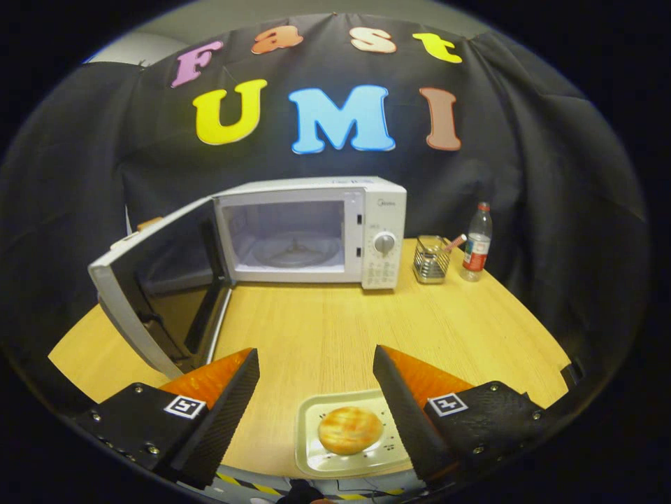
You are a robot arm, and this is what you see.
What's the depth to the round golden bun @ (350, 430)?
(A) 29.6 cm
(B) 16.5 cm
B
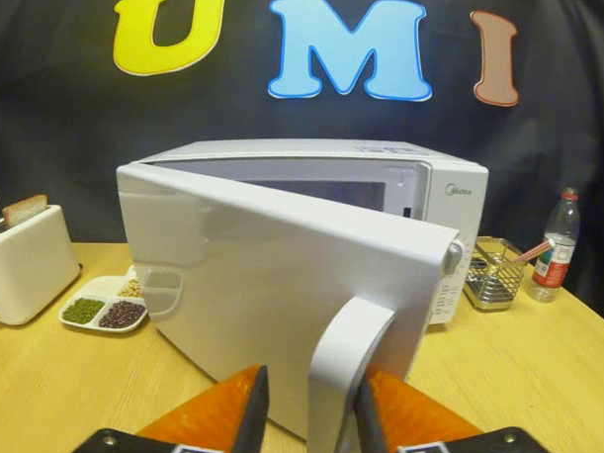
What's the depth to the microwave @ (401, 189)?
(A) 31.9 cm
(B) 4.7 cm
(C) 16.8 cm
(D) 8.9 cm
A
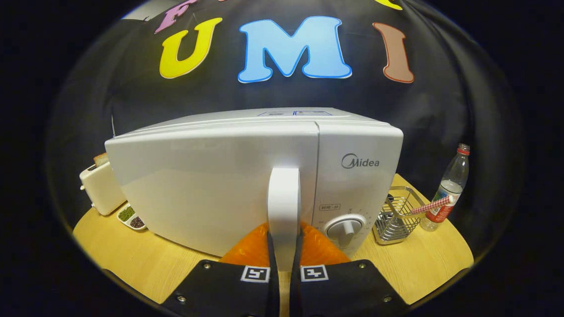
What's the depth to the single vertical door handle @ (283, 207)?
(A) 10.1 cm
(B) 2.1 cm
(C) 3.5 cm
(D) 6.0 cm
A
